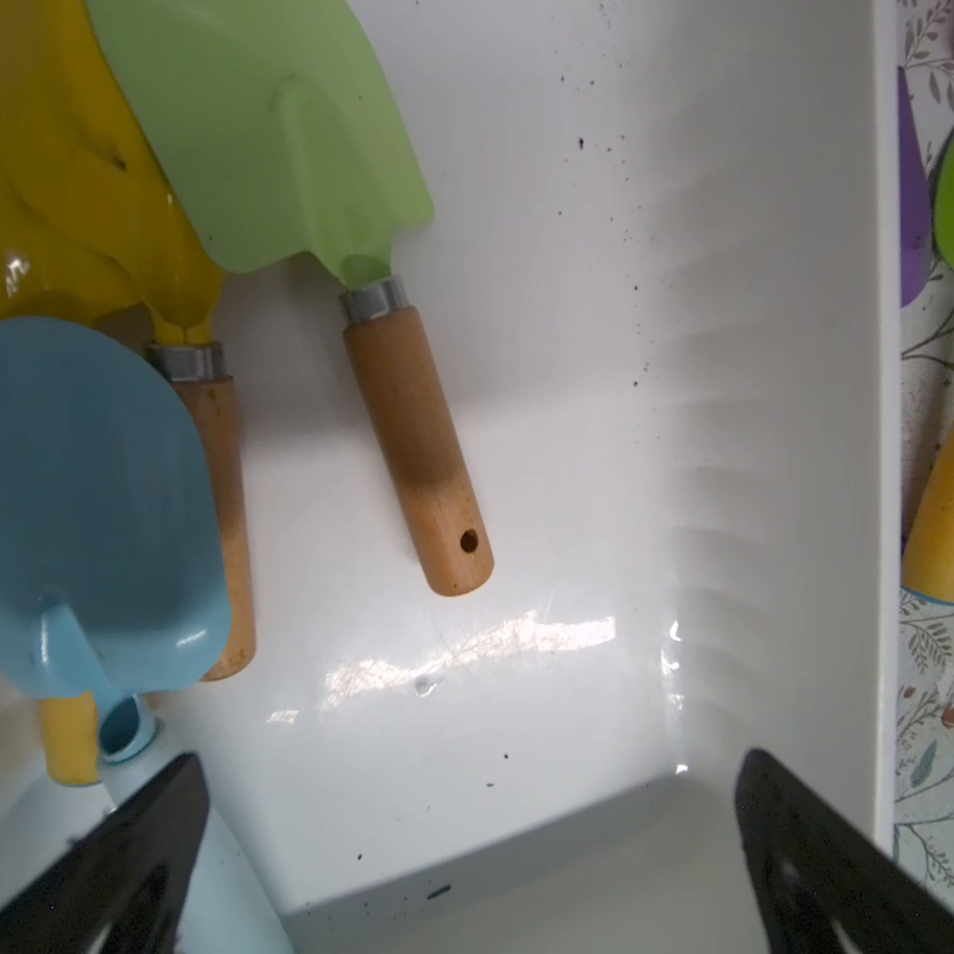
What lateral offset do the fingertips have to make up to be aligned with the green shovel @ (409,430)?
0.6 inches left
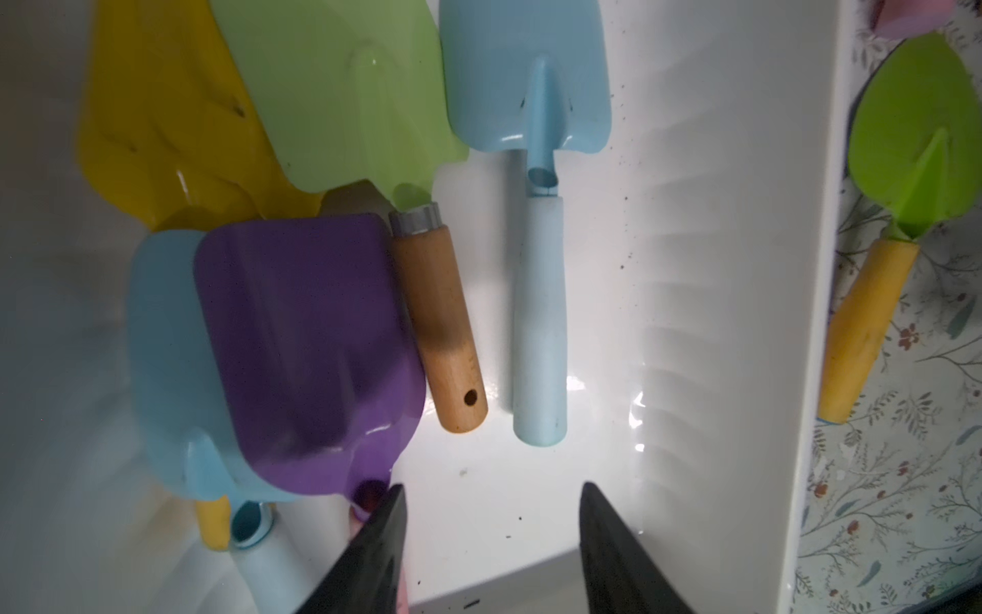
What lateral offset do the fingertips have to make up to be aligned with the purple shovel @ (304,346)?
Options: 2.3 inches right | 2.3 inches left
2.3 inches left
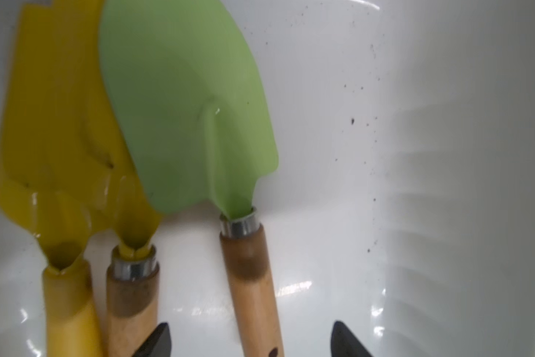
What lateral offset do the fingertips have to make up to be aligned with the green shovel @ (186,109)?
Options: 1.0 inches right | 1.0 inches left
1.0 inches left
